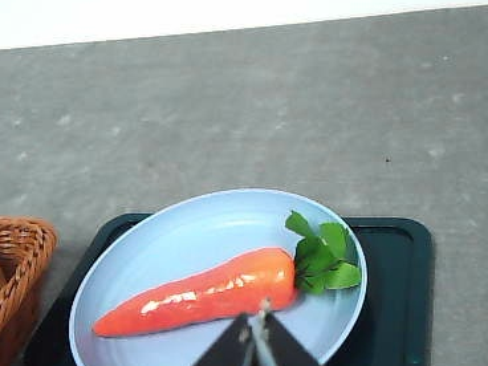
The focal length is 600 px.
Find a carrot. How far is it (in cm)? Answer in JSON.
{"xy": [231, 288], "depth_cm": 38.0}
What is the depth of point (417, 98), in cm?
56.8
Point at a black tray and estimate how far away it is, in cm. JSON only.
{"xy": [381, 361], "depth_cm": 35.8}
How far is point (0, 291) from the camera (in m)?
0.42
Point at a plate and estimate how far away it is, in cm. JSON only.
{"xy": [200, 231], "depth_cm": 46.0}
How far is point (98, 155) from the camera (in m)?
0.61
